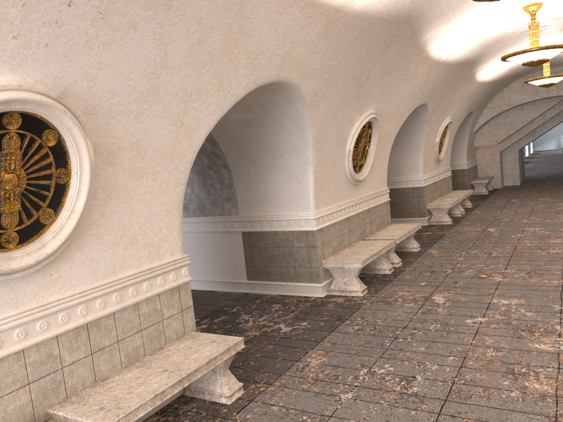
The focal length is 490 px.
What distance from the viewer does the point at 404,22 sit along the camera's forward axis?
6.37 meters

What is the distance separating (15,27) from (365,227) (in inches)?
265

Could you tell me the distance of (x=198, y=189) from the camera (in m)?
7.86

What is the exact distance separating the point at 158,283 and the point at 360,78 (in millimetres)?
4202

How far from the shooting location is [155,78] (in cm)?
372

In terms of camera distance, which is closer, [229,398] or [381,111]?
[229,398]

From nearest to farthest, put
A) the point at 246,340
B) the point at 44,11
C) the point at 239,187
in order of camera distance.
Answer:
the point at 44,11 → the point at 246,340 → the point at 239,187

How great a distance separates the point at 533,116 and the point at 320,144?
13.5 meters

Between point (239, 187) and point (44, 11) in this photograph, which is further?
point (239, 187)

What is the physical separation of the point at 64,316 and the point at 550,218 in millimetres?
10900

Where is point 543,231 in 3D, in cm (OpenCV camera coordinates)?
(533, 41, 991)

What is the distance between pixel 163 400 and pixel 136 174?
1743 mm

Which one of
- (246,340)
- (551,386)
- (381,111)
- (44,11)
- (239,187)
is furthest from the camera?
(381,111)

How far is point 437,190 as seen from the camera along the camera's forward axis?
1328cm

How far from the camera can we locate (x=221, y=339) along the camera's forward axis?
4.30 meters

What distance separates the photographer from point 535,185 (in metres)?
18.2

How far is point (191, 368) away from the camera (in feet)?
12.3

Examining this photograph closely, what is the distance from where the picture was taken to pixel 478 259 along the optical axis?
8.16m

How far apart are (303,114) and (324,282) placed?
2.47m

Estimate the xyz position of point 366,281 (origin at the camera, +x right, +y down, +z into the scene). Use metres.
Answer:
(1.33, 1.10, 7.56)

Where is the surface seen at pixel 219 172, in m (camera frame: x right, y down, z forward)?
(-0.97, -0.59, 7.54)

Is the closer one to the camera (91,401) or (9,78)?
(9,78)

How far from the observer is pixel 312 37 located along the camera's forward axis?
201 inches
